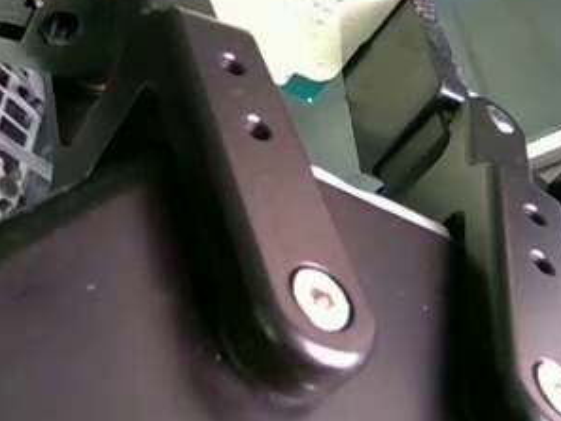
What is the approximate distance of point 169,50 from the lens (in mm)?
81

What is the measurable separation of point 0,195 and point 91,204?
271 mm

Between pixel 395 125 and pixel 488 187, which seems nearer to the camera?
pixel 488 187

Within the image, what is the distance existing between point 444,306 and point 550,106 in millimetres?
155

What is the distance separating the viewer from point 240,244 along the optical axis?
0.212 ft

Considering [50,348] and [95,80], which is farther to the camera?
[95,80]

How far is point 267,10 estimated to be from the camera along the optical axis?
14.4cm

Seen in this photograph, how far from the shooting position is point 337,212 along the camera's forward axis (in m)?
0.08

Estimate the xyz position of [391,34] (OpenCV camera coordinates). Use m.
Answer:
(0.021, -0.034, 0.145)

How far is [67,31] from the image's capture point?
10.3 cm

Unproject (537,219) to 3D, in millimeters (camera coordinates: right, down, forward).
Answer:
(32, 1, 97)

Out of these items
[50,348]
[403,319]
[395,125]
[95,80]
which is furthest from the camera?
[395,125]

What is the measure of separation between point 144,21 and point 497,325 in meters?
0.05

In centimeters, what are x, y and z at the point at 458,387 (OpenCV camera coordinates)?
(1.7, 1.7, 7.6)

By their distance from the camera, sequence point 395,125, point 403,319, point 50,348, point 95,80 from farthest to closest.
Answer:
point 395,125 > point 95,80 > point 403,319 > point 50,348

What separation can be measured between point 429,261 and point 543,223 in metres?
0.02

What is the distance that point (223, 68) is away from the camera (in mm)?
81

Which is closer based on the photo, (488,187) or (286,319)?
(286,319)

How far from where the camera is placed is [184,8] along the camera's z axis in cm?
8.5

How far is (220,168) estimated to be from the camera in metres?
0.07

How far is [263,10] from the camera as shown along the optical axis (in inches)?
5.68

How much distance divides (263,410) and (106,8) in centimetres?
6.2

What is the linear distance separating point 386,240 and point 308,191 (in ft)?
0.05
